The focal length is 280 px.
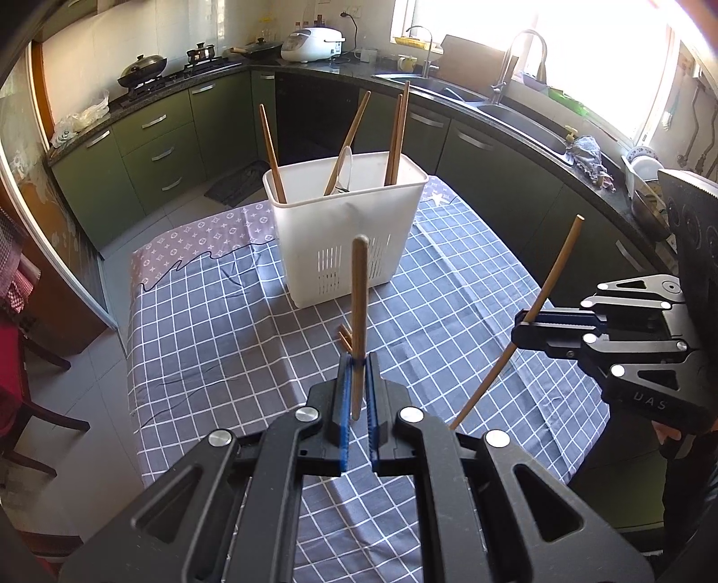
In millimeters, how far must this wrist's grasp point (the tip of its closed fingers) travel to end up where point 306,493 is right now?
183

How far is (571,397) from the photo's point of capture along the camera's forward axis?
0.918 feet

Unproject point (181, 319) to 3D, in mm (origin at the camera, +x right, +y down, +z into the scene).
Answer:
(-225, 34, 303)

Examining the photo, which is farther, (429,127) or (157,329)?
(429,127)

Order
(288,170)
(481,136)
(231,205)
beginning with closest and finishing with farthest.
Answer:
1. (288,170)
2. (481,136)
3. (231,205)

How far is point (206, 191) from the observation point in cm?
157.7

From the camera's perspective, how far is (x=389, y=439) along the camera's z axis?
74 millimetres

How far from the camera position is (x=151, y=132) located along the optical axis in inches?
38.95

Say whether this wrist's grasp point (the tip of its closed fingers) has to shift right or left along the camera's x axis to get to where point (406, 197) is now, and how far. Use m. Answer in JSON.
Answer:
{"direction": "right", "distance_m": 0.046}

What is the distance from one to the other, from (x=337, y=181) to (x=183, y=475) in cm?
26.2

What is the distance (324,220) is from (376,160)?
98mm

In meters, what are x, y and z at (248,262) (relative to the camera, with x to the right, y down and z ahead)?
(-0.150, -0.044, 0.363)

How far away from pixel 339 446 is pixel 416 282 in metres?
0.316

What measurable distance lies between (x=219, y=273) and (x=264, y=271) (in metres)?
0.066

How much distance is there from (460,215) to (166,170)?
1.627 meters

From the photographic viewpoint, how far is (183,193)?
56.99 inches

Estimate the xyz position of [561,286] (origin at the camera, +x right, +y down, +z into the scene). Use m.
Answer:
(0.704, -0.026, 0.760)

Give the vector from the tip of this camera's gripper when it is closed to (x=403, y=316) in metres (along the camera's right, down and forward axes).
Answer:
(0.058, -0.007, 0.204)

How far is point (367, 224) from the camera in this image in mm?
251

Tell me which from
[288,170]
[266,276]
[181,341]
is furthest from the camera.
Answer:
[266,276]

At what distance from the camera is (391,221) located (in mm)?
259

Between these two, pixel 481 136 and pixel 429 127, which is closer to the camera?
pixel 481 136

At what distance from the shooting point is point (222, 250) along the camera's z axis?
374 mm

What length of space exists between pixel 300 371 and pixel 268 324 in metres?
0.069

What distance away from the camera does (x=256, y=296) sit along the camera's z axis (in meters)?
0.333

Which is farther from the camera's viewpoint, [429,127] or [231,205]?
[231,205]

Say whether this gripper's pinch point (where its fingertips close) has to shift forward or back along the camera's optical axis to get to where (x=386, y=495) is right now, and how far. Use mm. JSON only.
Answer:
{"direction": "forward", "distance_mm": 86}
